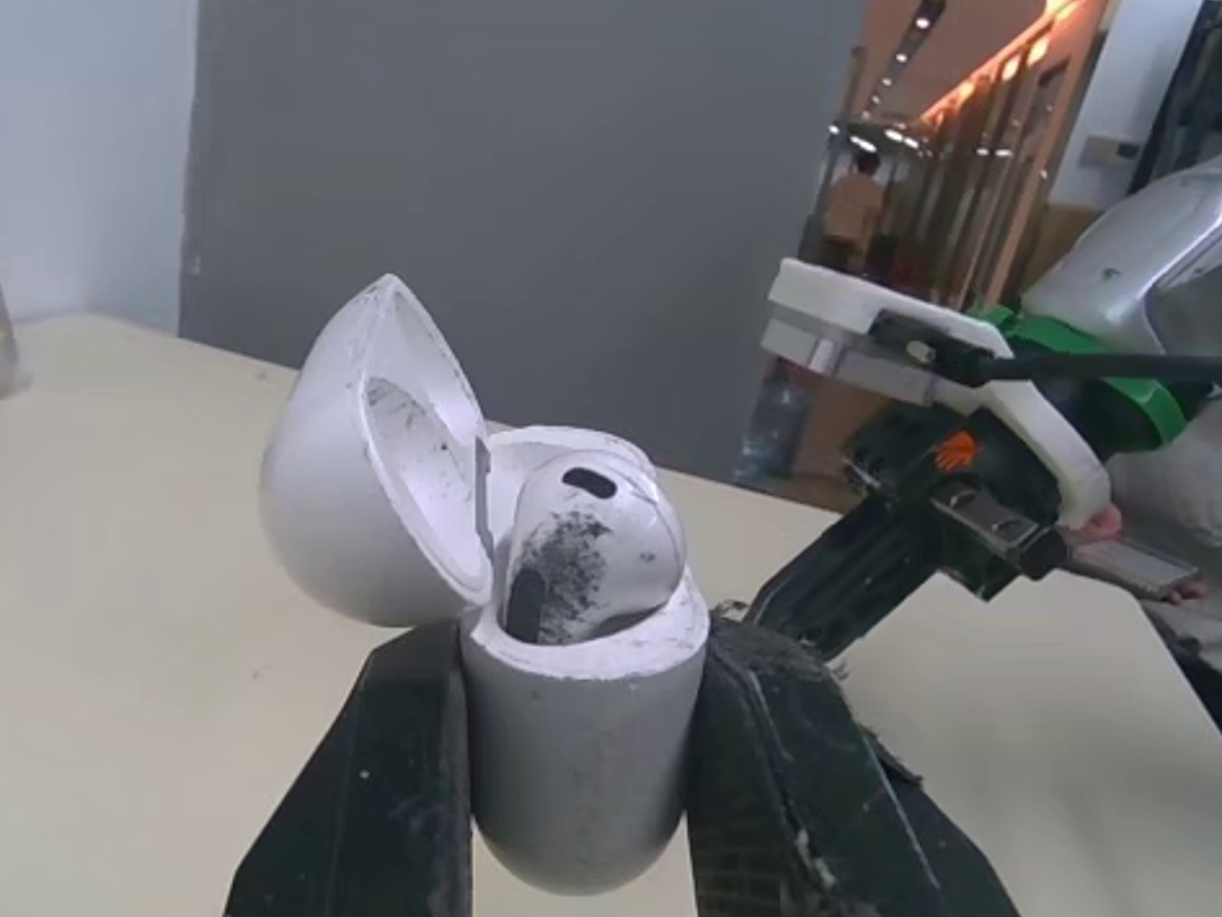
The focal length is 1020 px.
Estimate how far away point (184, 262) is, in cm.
86.7
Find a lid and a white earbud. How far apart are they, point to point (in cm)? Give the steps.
Lid: pixel (373, 468), depth ≈ 7.5 cm
White earbud: pixel (598, 546), depth ≈ 8.0 cm
Difference in the image plane ≈ 1.8 cm
Depth difference = 8.0 - 7.5 = 0.5 cm
Straight-line distance = sqrt(difference in the image plane^2 + depth difference^2) = sqrt(1.8^2 + 0.5^2) = 1.9 cm
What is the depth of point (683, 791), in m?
0.086
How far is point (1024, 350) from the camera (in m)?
0.291
